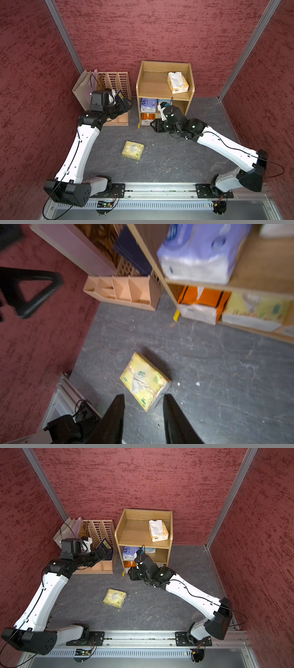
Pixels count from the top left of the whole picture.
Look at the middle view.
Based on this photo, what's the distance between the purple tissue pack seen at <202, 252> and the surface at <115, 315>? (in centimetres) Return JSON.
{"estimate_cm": 42.1}
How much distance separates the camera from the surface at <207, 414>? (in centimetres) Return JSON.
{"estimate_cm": 29.7}
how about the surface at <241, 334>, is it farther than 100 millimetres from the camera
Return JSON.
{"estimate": true}
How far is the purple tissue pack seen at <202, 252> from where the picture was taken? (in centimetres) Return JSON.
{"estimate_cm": 15.6}
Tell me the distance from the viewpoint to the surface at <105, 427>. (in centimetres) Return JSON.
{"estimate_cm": 6.4}
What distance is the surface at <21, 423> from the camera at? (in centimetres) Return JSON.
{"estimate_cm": 50.9}
